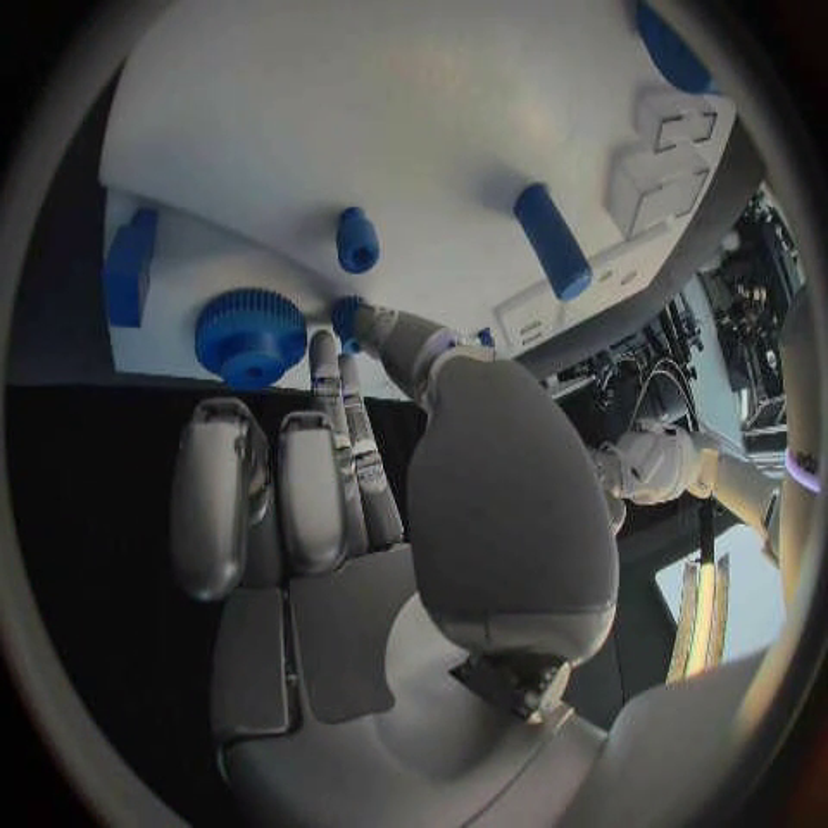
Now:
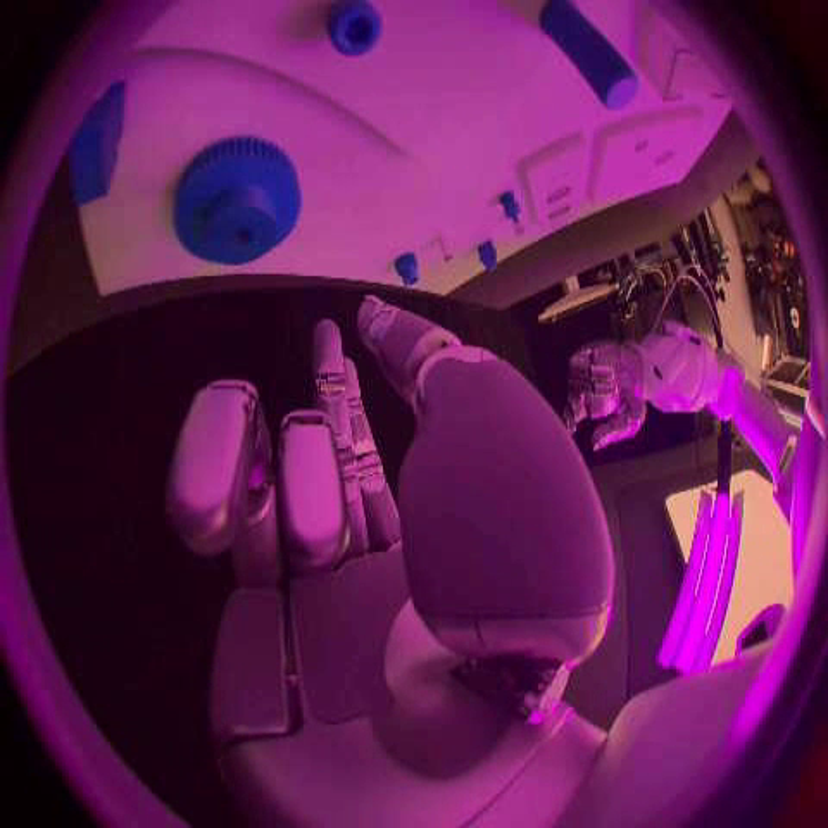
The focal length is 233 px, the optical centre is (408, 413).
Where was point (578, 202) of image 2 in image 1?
[549, 328]
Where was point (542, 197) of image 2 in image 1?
[516, 331]
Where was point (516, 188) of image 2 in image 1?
[492, 326]
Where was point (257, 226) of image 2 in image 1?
[267, 365]
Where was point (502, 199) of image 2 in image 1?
[480, 334]
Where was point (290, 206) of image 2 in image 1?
[295, 349]
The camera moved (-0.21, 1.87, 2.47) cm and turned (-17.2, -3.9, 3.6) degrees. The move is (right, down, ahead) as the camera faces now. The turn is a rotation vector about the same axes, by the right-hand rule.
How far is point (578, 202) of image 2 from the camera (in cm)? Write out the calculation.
Same point in image 1: (549, 328)
Lens distortion: too large to triangulate
Estimated depth: about 16.4 cm
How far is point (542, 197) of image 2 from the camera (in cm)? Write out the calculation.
Same point in image 1: (516, 331)
Lens distortion: too large to triangulate
Estimated depth: about 14.9 cm
